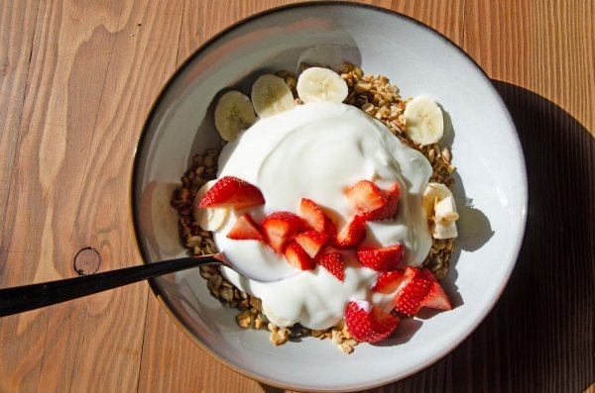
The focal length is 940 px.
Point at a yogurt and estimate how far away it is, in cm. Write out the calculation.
Pixel: (323, 179)
Opposite edges: (292, 324), (345, 106)
Span in pixels = √((345 - 292)² + (324 - 106)²) = 224 px
True span ≈ 12.3 cm
Distance = focal length × true span / span in pixels = 940 × 12.3 / 224 = 51.6 cm
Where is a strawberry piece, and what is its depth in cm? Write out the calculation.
Pixel: (232, 194)
Opposite edges: (202, 197), (262, 193)
Span in pixels = √((262 - 202)² + (197 - 193)²) = 60 px
True span ≈ 3.2 cm
Distance = focal length × true span / span in pixels = 940 × 3.2 / 60 = 50.1 cm
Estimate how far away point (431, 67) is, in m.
0.527
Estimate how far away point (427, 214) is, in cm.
52.5
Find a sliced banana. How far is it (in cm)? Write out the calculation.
Pixel: (440, 210)
Opposite edges: (432, 182), (447, 238)
Span in pixels = √((447 - 432)² + (238 - 182)²) = 58 px
True span ≈ 3.2 cm
Distance = focal length × true span / span in pixels = 940 × 3.2 / 58 = 51.9 cm
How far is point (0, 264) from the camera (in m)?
0.544
